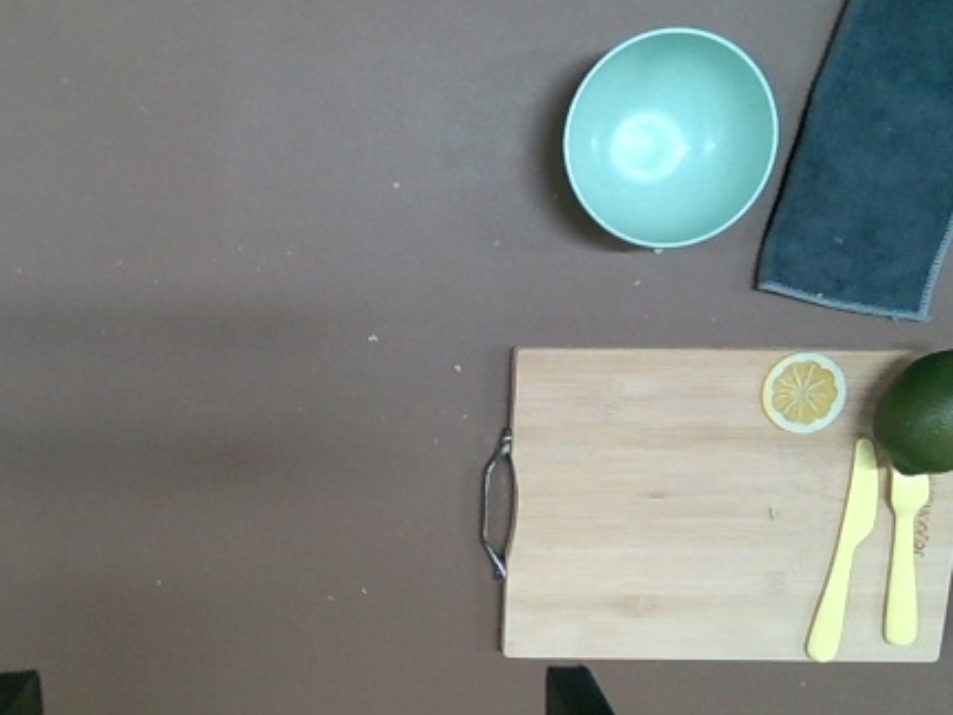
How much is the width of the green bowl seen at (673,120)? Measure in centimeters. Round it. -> 13cm.
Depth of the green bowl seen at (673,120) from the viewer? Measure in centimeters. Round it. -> 57cm.
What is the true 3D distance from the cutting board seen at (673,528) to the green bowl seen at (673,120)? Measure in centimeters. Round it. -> 29cm.
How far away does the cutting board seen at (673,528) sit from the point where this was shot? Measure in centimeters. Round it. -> 62cm.
